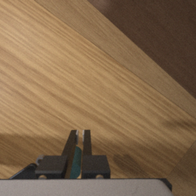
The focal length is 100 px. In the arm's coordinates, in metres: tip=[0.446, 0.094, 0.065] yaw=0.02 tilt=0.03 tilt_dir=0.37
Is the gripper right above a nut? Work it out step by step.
Nut: pixel (38, 159)
Going straight down, the gripper lands at: (82, 119)
Error right in the picture: about -0.098 m
Error up in the picture: about -0.086 m
Picture right, in the arm's axes = (cos(yaw), sin(yaw)) = (cos(0.02), sin(0.02)) = (1.000, 0.020)
Picture up, in the arm's axes = (-sin(yaw), cos(yaw)) = (-0.020, 1.000)
Move = error right * picture right + error up * picture up = -0.098 * (1.000, 0.020) + (-0.086) * (-0.020, 1.000) = (-0.096, -0.088) m
Target = tip + move = (0.446, 0.094) + (-0.096, -0.088) = (0.350, 0.006) m
Distance to move = sqrt((-0.096)^2 + (-0.088)^2) = 0.130 m
Lined up (within 0.02 m)? 0.130 >= 0.02, so no
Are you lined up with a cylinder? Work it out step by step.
Cylinder: pixel (76, 163)
Going straight down, the gripper lands at: (82, 119)
Error right in the picture: about -0.009 m
Error up in the picture: about -0.065 m
Picture right, in the arm's axes = (cos(yaw), sin(yaw)) = (cos(0.02), sin(0.02)) = (1.000, 0.020)
Picture up, in the arm's axes = (-sin(yaw), cos(yaw)) = (-0.020, 1.000)
Move = error right * picture right + error up * picture up = -0.009 * (1.000, 0.020) + (-0.065) * (-0.020, 1.000) = (-0.008, -0.065) m
Target = tip + move = (0.446, 0.094) + (-0.008, -0.065) = (0.438, 0.029) m
Distance to move = sqrt((-0.008)^2 + (-0.065)^2) = 0.065 m
Lined up (within 0.02 m)? 0.065 >= 0.02, so no
